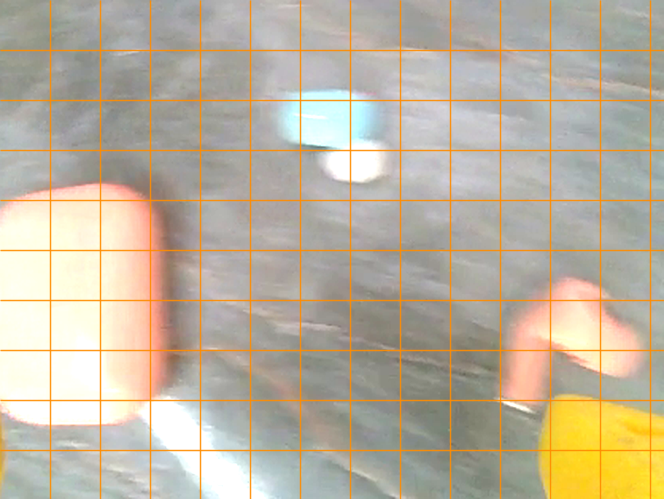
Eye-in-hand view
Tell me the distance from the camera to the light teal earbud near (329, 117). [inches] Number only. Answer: 6.0
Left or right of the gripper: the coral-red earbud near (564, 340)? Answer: right
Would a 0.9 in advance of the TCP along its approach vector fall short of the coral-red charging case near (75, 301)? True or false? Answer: true
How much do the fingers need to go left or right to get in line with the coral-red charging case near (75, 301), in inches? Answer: 1.9 left
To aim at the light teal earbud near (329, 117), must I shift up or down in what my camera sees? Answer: up
